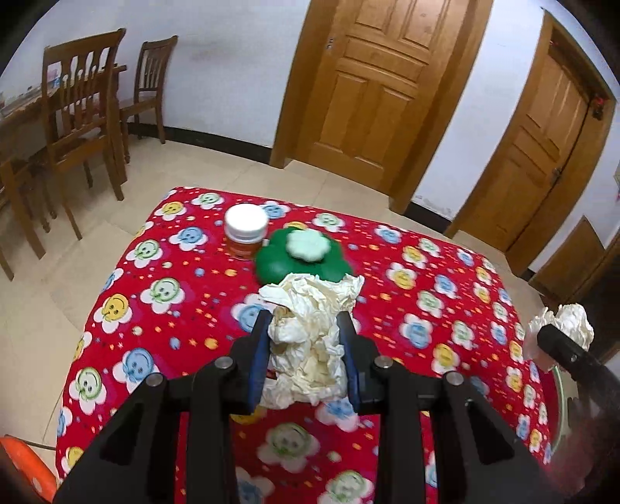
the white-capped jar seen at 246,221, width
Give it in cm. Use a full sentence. The white-capped jar seen at 246,221 is approximately 3.9 centimeters in width.
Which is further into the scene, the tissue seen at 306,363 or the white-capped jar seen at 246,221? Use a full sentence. Measured from the camera, the farther of the tissue seen at 306,363 and the white-capped jar seen at 246,221 is the white-capped jar.
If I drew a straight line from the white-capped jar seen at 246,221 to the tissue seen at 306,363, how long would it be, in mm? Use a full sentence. distance from the white-capped jar seen at 246,221 to the tissue seen at 306,363 is roughly 149 millimeters
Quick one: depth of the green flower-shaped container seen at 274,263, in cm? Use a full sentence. Seen from the camera, the green flower-shaped container seen at 274,263 lies at a depth of 20.9 centimeters.
